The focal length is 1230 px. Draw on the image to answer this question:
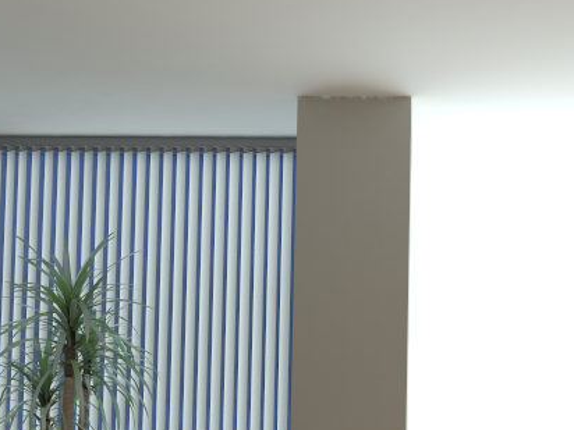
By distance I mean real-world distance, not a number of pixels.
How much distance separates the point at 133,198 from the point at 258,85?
1.54 metres

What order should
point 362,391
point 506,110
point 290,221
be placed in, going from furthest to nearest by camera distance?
point 290,221
point 506,110
point 362,391

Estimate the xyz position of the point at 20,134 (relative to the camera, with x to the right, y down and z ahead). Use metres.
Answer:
(-1.60, -0.47, 7.64)

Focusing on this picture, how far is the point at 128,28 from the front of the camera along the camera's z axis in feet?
18.8

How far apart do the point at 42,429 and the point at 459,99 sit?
109 inches

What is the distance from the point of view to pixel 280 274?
24.5 feet

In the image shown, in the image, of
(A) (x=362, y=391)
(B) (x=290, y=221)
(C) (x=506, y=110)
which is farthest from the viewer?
(B) (x=290, y=221)

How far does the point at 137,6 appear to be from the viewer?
5.45 meters

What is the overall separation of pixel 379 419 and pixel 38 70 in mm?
2460

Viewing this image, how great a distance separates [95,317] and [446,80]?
2288 millimetres

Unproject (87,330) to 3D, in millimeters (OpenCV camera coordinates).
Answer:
(-1012, 590, 6279)

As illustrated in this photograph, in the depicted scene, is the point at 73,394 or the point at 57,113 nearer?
the point at 73,394

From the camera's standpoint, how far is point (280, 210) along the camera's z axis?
7.57m

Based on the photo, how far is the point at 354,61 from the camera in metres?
6.06

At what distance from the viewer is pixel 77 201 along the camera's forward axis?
7649 mm

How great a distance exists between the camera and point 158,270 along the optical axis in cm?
758

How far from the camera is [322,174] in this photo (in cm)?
655

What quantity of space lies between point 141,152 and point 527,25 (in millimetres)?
2962

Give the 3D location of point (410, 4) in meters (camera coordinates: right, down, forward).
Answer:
(0.52, -0.87, 5.30)

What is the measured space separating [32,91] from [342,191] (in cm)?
172

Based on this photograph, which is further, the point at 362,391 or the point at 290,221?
the point at 290,221

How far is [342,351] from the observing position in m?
6.36

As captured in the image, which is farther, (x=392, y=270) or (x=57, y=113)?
(x=57, y=113)
